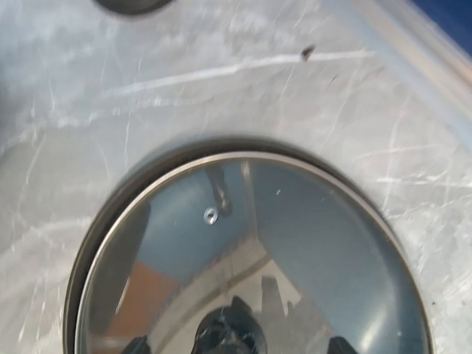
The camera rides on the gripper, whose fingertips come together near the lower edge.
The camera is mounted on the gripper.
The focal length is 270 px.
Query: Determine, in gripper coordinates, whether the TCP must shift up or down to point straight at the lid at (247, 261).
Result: Down
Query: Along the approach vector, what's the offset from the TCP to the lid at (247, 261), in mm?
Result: 103 mm
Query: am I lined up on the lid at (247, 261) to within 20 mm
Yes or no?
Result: No
